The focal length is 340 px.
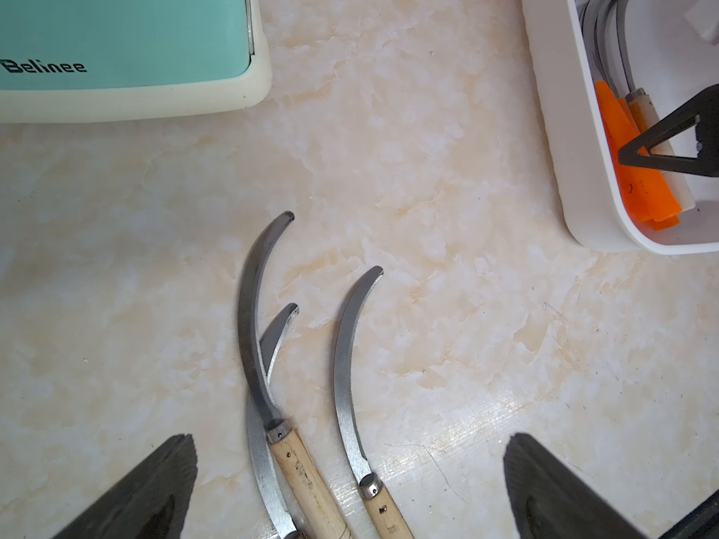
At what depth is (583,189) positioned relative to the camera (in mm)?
320

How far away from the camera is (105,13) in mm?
177

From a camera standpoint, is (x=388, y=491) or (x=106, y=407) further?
(x=388, y=491)

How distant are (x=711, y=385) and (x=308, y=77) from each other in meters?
0.52

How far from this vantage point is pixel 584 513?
6.8cm

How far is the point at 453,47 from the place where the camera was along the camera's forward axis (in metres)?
0.36

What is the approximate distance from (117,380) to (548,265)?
1.276 ft

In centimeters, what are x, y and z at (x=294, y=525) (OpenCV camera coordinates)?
(-4.9, 17.7, 24.9)

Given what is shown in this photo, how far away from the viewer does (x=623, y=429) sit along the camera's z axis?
345 millimetres

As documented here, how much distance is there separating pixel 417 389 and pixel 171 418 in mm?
196

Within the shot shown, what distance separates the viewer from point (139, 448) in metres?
0.23

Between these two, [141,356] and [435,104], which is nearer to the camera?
[141,356]

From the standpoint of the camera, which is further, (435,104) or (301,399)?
(435,104)

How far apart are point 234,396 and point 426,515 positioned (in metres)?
0.18

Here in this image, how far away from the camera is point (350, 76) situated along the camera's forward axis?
320 millimetres

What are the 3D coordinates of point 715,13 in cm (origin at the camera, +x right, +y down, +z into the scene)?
(28.2, -19.1, 27.5)

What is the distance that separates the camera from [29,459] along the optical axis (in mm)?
217

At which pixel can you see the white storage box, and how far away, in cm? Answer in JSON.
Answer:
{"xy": [559, 133], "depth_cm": 34.2}
